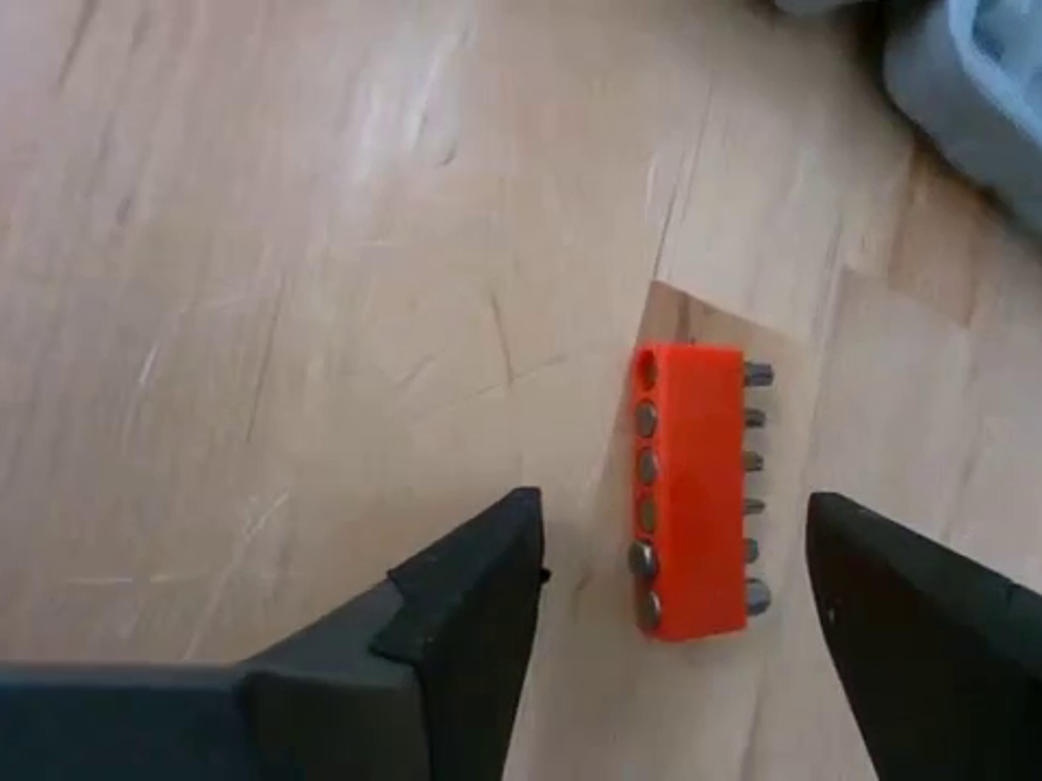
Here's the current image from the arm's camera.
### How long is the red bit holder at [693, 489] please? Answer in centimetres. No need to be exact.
5

